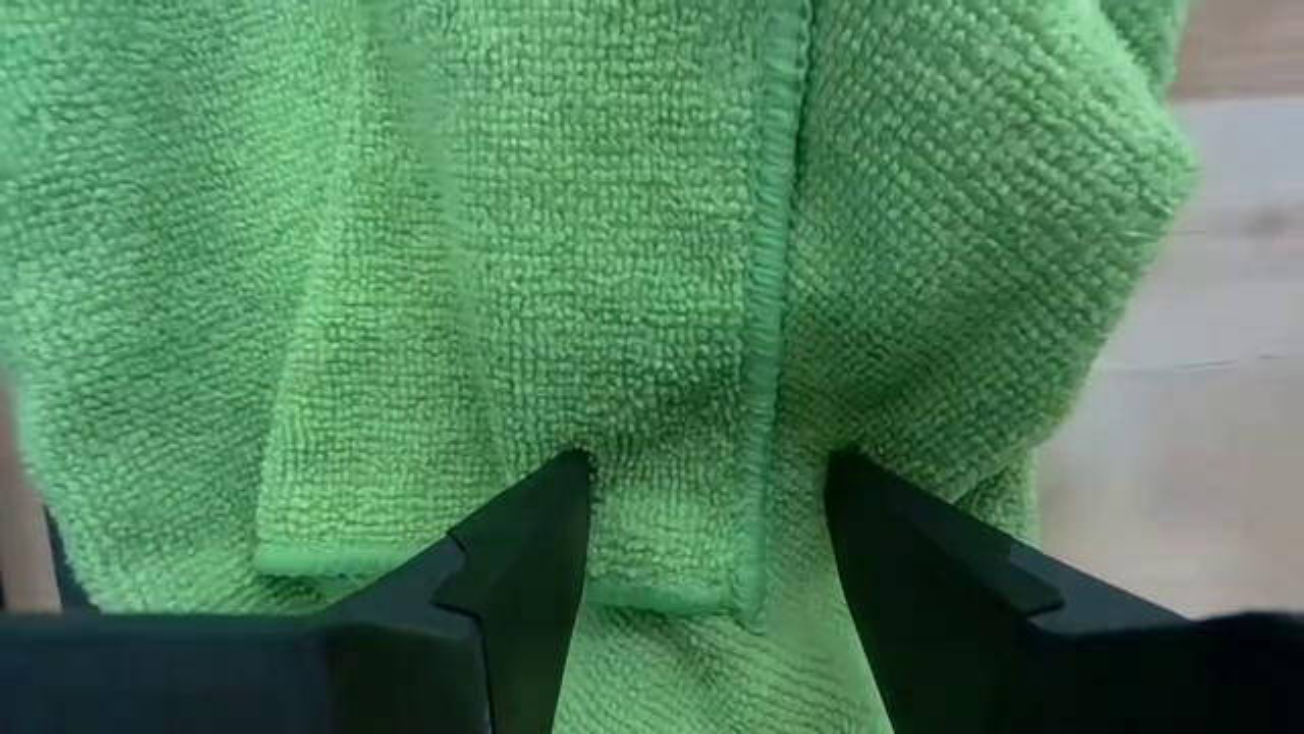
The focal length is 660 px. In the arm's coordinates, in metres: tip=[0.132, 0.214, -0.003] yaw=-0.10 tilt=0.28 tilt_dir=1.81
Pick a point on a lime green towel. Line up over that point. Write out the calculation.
Lime green towel: at (428, 241)
Spot straight below the gripper: (717, 487)
Error right in the picture ≈ -0.048 m
Error up in the picture ≈ 0.040 m
Picture right, in the arm's axes = (cos(yaw), sin(yaw)) = (cos(-0.10), sin(-0.10)) = (0.995, -0.100)
Picture up, in the arm's axes = (-sin(yaw), cos(yaw)) = (0.100, 0.995)
Move = error right × picture right + error up × picture up = -0.048 × (0.995, -0.100) + 0.040 × (0.100, 0.995) = (-0.044, 0.045) m
Target = tip + move = (0.132, 0.214) + (-0.044, 0.045) = (0.088, 0.259) m
Distance to move = √((-0.044)² + 0.045²) = 0.063 m
Lined up before the move (within 0.02 m)? 0.063 ≥ 0.02, so no
